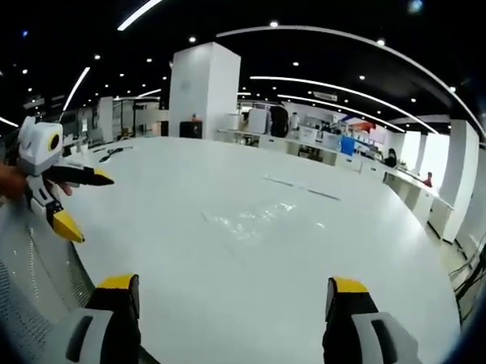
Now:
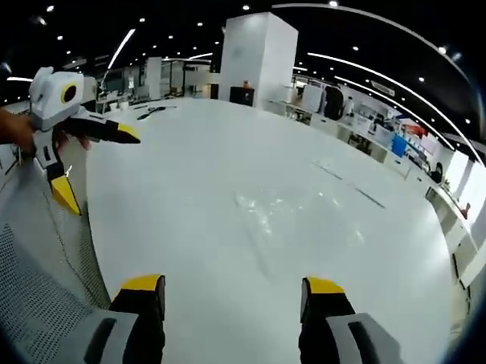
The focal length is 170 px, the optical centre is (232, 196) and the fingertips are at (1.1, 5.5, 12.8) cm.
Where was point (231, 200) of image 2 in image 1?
[200, 219]
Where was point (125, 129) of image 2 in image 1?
[100, 173]
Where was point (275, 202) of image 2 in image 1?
[240, 215]
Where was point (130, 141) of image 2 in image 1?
[105, 183]
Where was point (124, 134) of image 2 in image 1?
[100, 177]
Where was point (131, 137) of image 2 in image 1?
[106, 179]
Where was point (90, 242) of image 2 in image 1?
[83, 278]
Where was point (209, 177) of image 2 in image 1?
[177, 203]
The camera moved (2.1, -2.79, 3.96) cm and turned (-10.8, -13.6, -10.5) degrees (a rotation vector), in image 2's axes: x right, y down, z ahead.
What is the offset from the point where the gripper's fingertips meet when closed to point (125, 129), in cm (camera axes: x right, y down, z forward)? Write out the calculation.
Same point in image 1: (100, 173)
Lens distortion: too large to triangulate
Depth by eye ~ 22.2 cm
Right of the camera ~ -17.4 cm
Down from the camera ~ -10.9 cm
Offset = (right, down, depth) - fingertips = (-17.4, -10.9, 22.2) - (1.1, 5.5, 12.8) = (-18.5, -16.4, 9.4) cm
Between the fingers? no
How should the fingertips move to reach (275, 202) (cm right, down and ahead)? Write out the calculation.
Same point in image 1: (240, 215)
Lens distortion: small
With the camera's turn undone = (240, 215) rotated by (10.8, 13.6, 10.5) degrees = (281, 188)
Parallax in y = 188 - 202 = -14 px
Pixels from centre = 188 - 196 = -8 px
Depth = (focal length * move down - pixels from centre * move ahead) / parallax = (170 * (-2.79) - (-8) * 3.96) / (-14) = (-474.3 - (-31.68)) / (-14) = -442.62 / (-14) = 31.6 cm
Right of the camera ~ 8.2 cm
Down from the camera ~ 1.3 cm
Offset = (right, down, depth) - fingertips = (8.2, 1.3, 31.6) - (1.1, 5.5, 12.8) = (7.1, -4.2, 18.8) cm
Between the fingers? no
